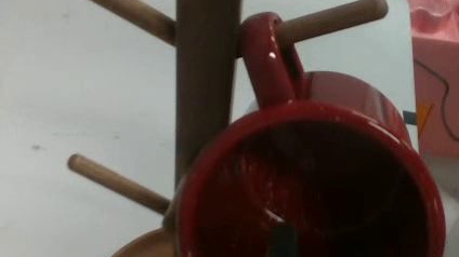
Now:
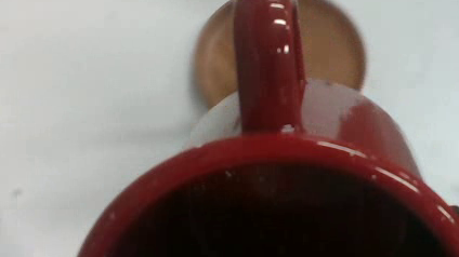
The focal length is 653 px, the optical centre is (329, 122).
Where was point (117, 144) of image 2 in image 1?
out of view
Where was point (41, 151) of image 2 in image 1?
out of view
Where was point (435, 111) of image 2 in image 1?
out of view
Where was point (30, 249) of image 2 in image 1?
out of view
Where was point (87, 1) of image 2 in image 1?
out of view
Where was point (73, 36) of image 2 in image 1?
out of view
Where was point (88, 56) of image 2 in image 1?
out of view
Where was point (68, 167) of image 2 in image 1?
out of view
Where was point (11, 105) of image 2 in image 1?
out of view
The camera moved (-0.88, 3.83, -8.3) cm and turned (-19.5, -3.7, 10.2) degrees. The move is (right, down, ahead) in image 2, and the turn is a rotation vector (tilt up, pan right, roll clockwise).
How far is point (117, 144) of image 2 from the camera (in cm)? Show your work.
In image 1: out of view, so can't triangulate
Estimated depth: about 54.4 cm
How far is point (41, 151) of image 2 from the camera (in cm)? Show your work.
In image 1: out of view, so can't triangulate
Estimated depth: about 54.1 cm
